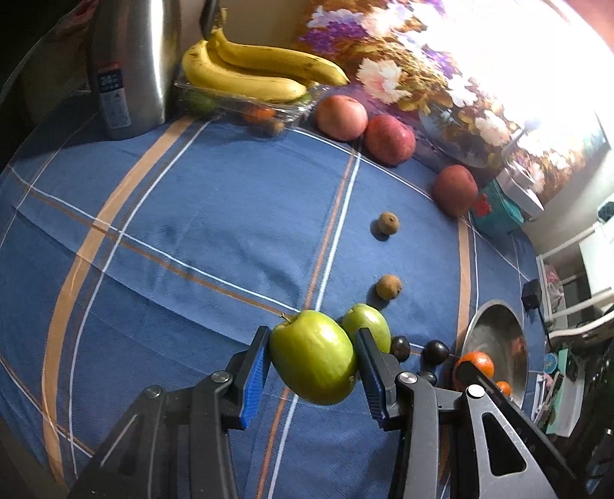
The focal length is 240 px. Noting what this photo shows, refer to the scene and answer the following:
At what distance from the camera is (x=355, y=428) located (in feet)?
0.584

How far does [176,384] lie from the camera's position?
14.7 centimetres

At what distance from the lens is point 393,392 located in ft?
0.222

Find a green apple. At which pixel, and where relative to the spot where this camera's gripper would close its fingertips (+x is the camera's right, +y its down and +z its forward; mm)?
(313, 357), offset (1, 1, -38)

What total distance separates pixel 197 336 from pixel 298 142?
9.89 inches

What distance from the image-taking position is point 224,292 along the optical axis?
186 millimetres

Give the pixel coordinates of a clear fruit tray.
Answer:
(292, 111)

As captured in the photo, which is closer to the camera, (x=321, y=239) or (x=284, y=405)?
(x=284, y=405)

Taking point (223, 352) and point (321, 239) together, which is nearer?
point (223, 352)

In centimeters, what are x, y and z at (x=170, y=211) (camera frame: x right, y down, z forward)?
(-13.4, -5.6, 19.1)

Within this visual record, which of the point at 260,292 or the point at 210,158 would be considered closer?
the point at 260,292

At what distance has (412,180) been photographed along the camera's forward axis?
32.1cm

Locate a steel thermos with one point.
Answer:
(127, 69)

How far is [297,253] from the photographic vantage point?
0.219 metres

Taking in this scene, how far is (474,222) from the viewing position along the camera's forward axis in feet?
1.157

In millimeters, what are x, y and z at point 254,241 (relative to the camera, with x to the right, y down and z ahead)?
(-51, -26, 209)

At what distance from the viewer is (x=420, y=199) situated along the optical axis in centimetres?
31.0

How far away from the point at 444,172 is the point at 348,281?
0.790ft

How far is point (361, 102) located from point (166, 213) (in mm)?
317

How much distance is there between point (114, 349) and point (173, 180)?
0.172 metres
